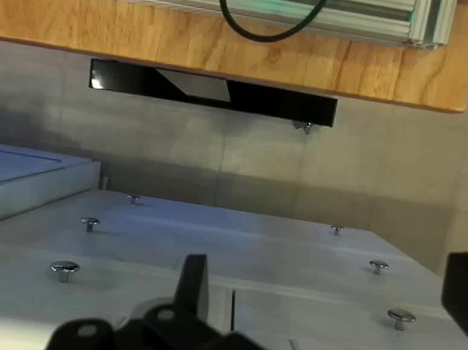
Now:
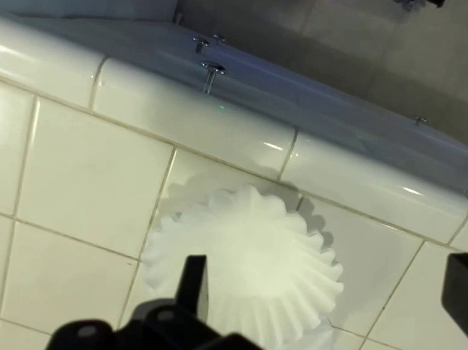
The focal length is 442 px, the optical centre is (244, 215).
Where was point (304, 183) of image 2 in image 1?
out of view
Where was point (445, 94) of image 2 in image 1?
[366, 194]
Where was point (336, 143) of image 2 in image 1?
hidden
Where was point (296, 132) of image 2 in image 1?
hidden
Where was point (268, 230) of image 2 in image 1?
out of view
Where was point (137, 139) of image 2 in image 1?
out of view
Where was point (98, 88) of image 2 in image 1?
out of view
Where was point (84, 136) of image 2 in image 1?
out of view
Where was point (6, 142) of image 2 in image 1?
out of view
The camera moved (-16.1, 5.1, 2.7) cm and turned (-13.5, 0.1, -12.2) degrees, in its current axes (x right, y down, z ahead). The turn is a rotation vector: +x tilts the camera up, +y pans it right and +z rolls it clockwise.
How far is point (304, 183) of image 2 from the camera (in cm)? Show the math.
Same point in image 1: out of view, so can't triangulate
Depth by eye ~ 35.7 cm
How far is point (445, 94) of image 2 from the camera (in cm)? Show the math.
Same point in image 1: (366, 194)
Lens distortion: small
Without the rotation = (366, 194) rotated by (13.5, -0.1, 12.2) degrees = (382, 115)
Disparity in x = 382 - 445 = -63 px
Pixels from centre = 382 - 244 = 138 px
Depth = (focal length * move right - pixels from centre * move ahead) / disparity = (442 * (-16.1) - 138 * 2.7) / (-63) = (-7116.2 - 372.6) / (-63) = -7488.8 / (-63) = 118.9 cm
